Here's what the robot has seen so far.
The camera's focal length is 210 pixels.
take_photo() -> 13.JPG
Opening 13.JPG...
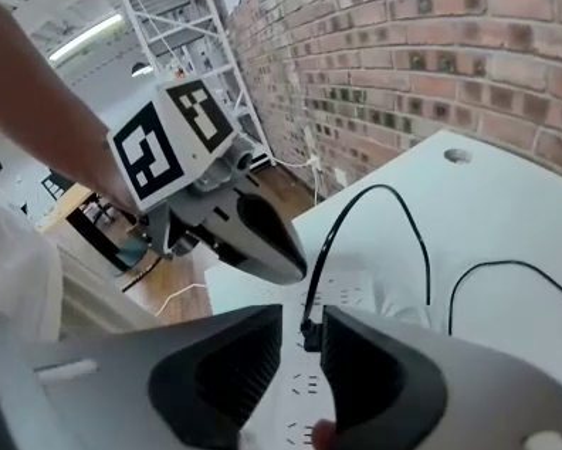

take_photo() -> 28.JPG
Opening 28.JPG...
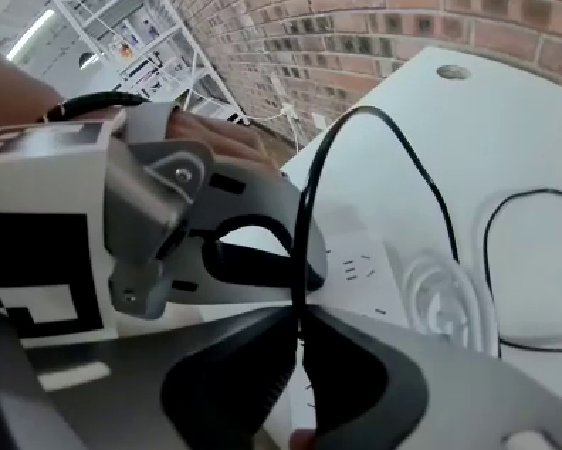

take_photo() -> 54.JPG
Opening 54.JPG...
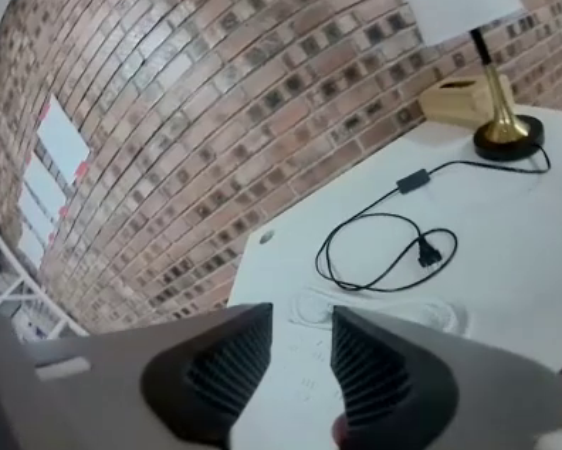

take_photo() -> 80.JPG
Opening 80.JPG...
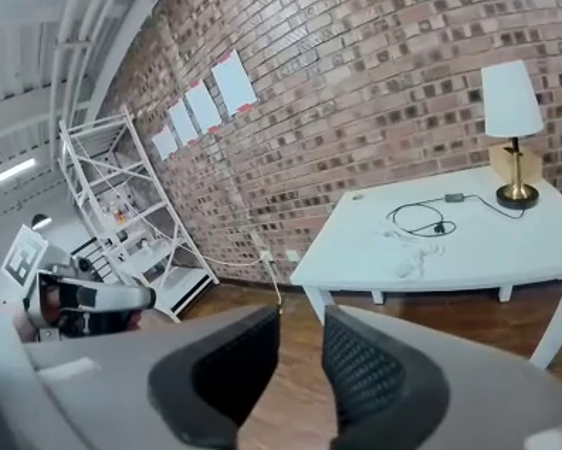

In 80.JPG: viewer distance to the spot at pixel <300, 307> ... 152.9 cm.
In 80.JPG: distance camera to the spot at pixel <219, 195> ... 153.7 cm.
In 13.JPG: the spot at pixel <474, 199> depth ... 25.2 cm.
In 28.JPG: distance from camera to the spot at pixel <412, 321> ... 12.7 cm.
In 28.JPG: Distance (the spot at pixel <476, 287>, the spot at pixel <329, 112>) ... 84.7 cm.
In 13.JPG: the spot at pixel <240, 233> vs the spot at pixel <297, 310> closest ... The spot at pixel <240, 233>.
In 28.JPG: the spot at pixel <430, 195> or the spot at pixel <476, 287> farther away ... The spot at pixel <430, 195>.
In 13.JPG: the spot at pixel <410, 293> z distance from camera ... 21.3 cm.
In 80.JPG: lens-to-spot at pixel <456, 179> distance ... 65.0 cm.
